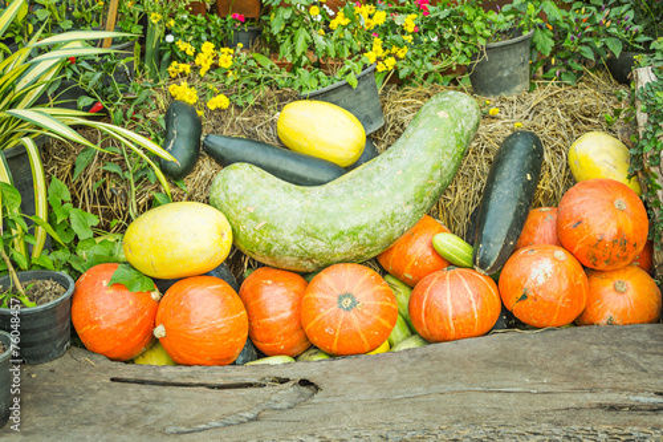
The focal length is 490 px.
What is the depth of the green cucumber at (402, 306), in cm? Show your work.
Edge pixels: (389, 274), (413, 332)
Physical size ≈ 35.2 cm
Size in pixels = √((413 - 389)² + (332 - 274)²) = 63 px
Distance from the camera = focal length × physical size / size in pixels = 490 × 35.2 / 63 = 273.8 cm
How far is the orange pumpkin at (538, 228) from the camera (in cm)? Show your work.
Edge pixels: (516, 245), (560, 244)
Physical size ≈ 24.1 cm
Size in pixels = √((560 - 516)² + (245 - 244)²) = 44 px
Distance from the camera = focal length × physical size / size in pixels = 490 × 24.1 / 44 = 268.4 cm
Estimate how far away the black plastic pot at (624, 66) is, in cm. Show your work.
Edge pixels: (639, 52), (614, 79)
Physical size ≈ 26.5 cm
Size in pixels = √((639 - 614)² + (79 - 52)²) = 37 px
Distance from the camera = focal length × physical size / size in pixels = 490 × 26.5 / 37 = 350.9 cm
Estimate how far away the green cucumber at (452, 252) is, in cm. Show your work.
Edge pixels: (431, 239), (473, 265)
Physical size ≈ 25.5 cm
Size in pixels = √((473 - 431)² + (265 - 239)²) = 49 px
Distance from the camera = focal length × physical size / size in pixels = 490 × 25.5 / 49 = 255.0 cm
